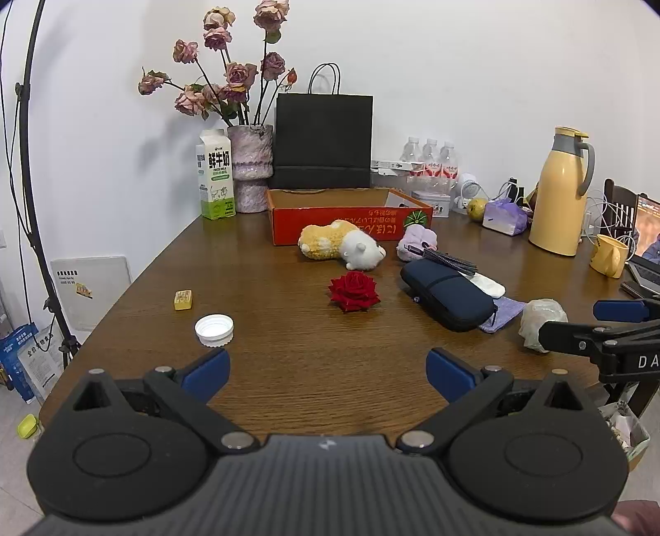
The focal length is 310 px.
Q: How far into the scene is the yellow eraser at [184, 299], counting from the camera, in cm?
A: It's about 35.6 cm away.
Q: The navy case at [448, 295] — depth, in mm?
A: Looks like 349 mm.
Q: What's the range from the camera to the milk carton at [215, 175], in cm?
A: Somewhere near 70.8 cm.
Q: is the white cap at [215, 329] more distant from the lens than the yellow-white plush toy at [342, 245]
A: no
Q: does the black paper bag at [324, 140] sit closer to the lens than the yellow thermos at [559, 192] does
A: no
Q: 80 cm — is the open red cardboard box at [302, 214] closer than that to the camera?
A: yes
